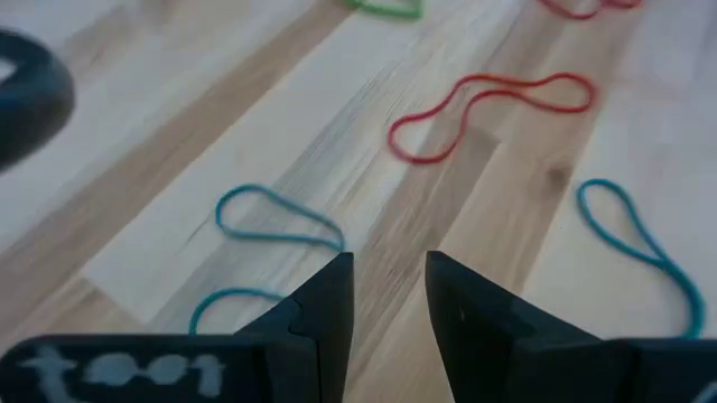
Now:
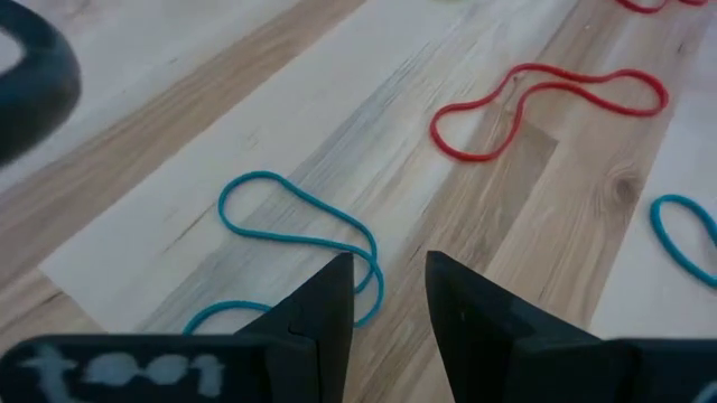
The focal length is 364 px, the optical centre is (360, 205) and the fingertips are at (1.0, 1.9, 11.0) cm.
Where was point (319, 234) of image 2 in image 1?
[298, 232]
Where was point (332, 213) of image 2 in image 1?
[307, 214]
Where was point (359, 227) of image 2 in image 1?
[330, 224]
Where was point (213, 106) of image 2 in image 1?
[207, 133]
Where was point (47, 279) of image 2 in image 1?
[86, 280]
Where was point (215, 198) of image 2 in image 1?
[213, 208]
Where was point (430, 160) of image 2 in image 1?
[389, 165]
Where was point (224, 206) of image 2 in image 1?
[220, 214]
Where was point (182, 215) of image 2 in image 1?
[187, 223]
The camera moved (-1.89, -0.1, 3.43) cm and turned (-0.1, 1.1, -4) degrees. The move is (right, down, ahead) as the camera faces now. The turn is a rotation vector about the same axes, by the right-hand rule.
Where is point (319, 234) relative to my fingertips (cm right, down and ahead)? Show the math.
In image 1: (298, 232)
Lens distortion: small
Without the rotation = (298, 232) rotated by (0.1, -1.1, 4) degrees = (289, 227)
Shift in x = 289 - 319 = -30 px
Pixels from centre = 289 - 360 = -71 px
Depth = (focal length * move right - pixels from centre * move ahead) / shift = (364 * (-1.89) - (-71) * 3.43) / (-30) = (-687.96 - (-243.53)) / (-30) = -444.43 / (-30) = 14.8 cm
Right of the camera = (x - centre x) * depth / focal length = (319 - 360) * 14.8 / 364 = -1.7 cm
Down from the camera = (y - centre y) * depth / focal length = (234 - 205) * 14.8 / 364 = 1.2 cm
Offset = (right, down, depth) - fingertips = (-1.7, 1.2, 14.8) - (1.0, 1.9, 11.0) = (-2.7, -0.7, 3.8) cm
Would closing now pinch that exact spot? no
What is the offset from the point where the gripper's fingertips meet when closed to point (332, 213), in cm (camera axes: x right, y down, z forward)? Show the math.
In image 1: (307, 214)
Lens distortion: small
Without the rotation = (307, 214) rotated by (0.1, -1.1, 4) degrees = (299, 209)
Shift in x = 299 - 332 = -33 px
Pixels from centre = 299 - 360 = -61 px
Depth = (focal length * move right - pixels from centre * move ahead) / shift = (364 * (-1.89) - (-61) * 3.43) / (-33) = (-687.96 - (-209.23)) / (-33) = -478.73 / (-33) = 14.5 cm
Right of the camera = (x - centre x) * depth / focal length = (332 - 360) * 14.5 / 364 = -1.1 cm
Down from the camera = (y - centre y) * depth / focal length = (213 - 205) * 14.5 / 364 = 0.3 cm
Offset = (right, down, depth) - fingertips = (-1.1, 0.3, 14.5) - (1.0, 1.9, 11.0) = (-2.1, -1.6, 3.5) cm
Would closing now pinch that exact spot? no
